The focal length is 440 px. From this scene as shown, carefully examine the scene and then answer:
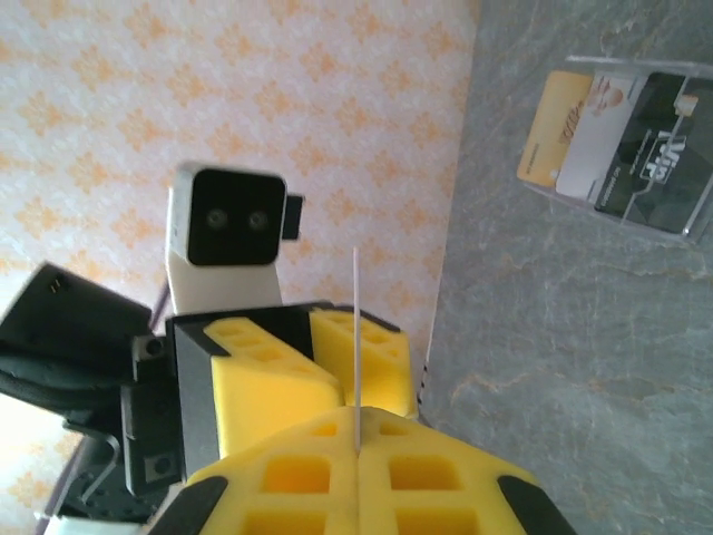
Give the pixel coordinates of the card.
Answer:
(357,323)

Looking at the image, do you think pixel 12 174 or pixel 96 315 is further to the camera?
pixel 12 174

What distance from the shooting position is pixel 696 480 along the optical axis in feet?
0.89

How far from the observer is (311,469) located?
0.07m

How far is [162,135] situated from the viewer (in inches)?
24.84

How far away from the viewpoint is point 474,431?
53.1 cm

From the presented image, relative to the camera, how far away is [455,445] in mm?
72

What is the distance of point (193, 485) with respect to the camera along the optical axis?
0.06 meters

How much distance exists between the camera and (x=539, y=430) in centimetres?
41.6

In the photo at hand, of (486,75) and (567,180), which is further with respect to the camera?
(486,75)

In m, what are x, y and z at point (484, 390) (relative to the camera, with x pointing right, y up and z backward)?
(0.148, -0.152, -0.521)

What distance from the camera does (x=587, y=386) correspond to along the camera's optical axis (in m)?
0.36

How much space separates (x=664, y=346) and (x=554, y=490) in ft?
0.58

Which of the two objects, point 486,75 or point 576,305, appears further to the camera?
point 486,75

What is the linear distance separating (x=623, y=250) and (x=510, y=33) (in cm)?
33.7

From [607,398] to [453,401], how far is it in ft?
0.89

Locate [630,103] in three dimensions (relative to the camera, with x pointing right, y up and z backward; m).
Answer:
(0.181, 0.108, -0.290)

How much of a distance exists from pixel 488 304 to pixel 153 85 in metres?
0.55
